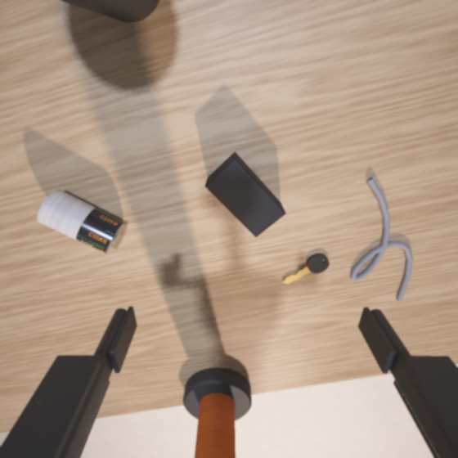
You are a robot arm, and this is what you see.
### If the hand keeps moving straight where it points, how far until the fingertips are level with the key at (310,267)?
5.3 inches along the approach axis.

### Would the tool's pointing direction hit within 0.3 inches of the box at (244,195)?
No

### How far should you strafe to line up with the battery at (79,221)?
Estimate: 5.3 inches to the left.

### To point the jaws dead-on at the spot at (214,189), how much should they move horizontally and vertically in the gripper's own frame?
Needs 0.8 inches to the left and 0.9 inches up to point at the spot at (214,189).

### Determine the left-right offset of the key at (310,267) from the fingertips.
It's 2.9 inches to the right.

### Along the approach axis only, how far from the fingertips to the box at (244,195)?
The box at (244,195) is 4.4 inches ahead.

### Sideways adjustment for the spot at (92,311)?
It's 6.5 inches to the left.

